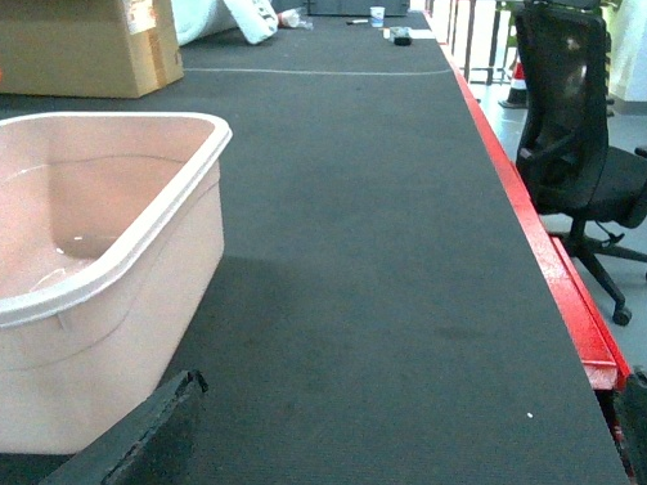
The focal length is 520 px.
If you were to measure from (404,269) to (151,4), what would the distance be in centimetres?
106.6

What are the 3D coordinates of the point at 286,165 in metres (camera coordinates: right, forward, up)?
(-0.061, 0.863, 0.126)

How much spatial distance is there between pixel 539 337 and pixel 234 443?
0.275m

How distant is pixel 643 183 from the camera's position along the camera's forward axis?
5.325 ft

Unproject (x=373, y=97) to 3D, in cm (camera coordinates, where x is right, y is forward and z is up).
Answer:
(12.1, 125.4, 34.9)

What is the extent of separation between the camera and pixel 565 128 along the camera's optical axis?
1.611m

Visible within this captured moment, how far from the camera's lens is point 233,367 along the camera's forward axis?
42.8 cm

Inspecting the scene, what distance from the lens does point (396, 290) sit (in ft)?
1.722

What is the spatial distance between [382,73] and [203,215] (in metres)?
1.161

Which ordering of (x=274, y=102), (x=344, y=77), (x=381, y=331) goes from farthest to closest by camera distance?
(x=344, y=77) → (x=274, y=102) → (x=381, y=331)

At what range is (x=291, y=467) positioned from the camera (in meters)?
0.344

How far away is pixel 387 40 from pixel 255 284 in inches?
71.44

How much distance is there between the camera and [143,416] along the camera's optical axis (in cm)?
8.6

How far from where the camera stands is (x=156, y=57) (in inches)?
52.35

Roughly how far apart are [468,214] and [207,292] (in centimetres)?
36.0

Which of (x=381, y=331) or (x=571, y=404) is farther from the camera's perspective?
(x=381, y=331)

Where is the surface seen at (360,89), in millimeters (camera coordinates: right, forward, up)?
(96, 1326, 387)

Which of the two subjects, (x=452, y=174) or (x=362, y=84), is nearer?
(x=452, y=174)

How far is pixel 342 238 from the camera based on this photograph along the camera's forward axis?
0.632 metres

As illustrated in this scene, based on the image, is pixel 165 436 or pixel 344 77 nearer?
pixel 165 436

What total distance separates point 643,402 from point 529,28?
5.911 feet

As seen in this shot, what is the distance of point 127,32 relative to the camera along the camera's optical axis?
1205 millimetres

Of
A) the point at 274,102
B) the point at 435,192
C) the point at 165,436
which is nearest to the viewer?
the point at 165,436
